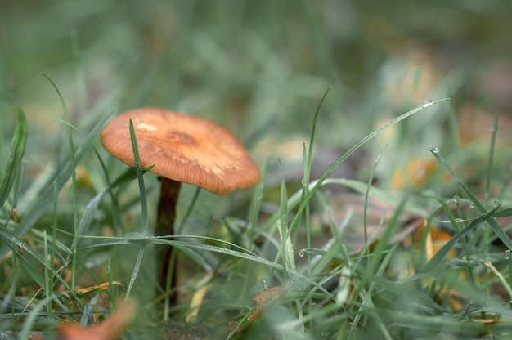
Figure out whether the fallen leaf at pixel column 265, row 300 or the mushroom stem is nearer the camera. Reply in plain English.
The closer one is the fallen leaf.
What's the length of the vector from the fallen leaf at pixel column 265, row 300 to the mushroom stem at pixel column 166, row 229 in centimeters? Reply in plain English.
Approximately 4.8 cm.
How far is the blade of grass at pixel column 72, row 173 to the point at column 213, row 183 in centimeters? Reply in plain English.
About 3.7 cm.
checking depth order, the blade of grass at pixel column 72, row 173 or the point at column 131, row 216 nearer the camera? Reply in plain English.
Should be the blade of grass at pixel column 72, row 173.
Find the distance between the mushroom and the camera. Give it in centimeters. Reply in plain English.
That's 20.9 cm.
